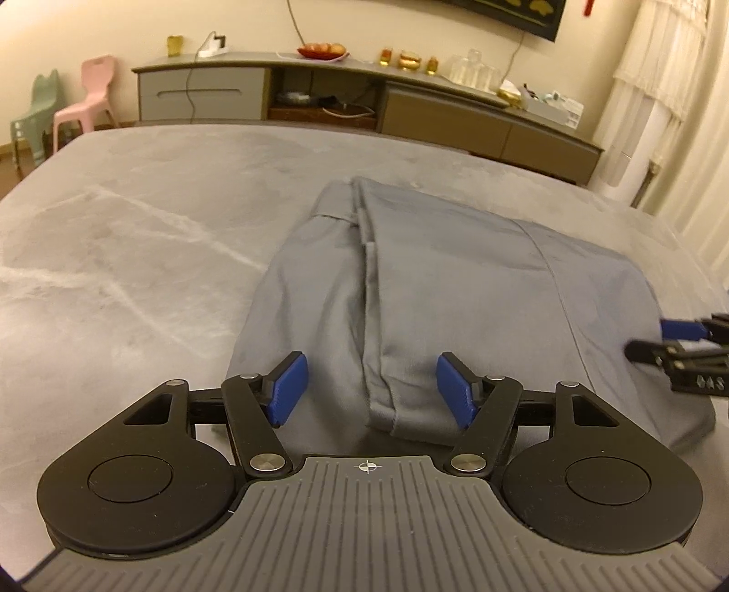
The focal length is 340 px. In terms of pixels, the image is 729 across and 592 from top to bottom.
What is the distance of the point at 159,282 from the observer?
8.19 inches

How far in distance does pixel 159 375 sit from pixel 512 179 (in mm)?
466

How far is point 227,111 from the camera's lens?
1.25 meters

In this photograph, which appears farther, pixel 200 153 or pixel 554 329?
pixel 200 153

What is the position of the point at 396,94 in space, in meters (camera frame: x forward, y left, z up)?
(1.230, -0.104, 0.792)

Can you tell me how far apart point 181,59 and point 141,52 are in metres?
0.49

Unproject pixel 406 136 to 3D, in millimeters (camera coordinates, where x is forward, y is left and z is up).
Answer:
(1361, -153, 653)

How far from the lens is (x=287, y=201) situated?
0.30m

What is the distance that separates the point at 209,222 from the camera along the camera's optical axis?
10.42 inches

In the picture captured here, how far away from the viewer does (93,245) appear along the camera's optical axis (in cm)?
21.5

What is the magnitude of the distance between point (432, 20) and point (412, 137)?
0.71m

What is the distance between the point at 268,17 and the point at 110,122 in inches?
46.81

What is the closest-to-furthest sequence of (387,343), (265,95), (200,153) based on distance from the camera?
(387,343)
(200,153)
(265,95)

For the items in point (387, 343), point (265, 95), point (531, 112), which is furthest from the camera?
point (531, 112)

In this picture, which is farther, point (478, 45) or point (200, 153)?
point (478, 45)

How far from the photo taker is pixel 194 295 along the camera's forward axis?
0.682ft

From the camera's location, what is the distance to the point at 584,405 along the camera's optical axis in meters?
0.08

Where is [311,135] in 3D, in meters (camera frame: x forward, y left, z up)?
(0.425, 0.081, 0.209)

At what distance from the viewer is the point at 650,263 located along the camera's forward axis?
0.37m

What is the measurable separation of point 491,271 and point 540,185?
0.33m

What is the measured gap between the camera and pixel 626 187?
1.50 m

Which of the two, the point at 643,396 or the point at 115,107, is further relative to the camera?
the point at 115,107

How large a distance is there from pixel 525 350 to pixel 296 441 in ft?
0.41
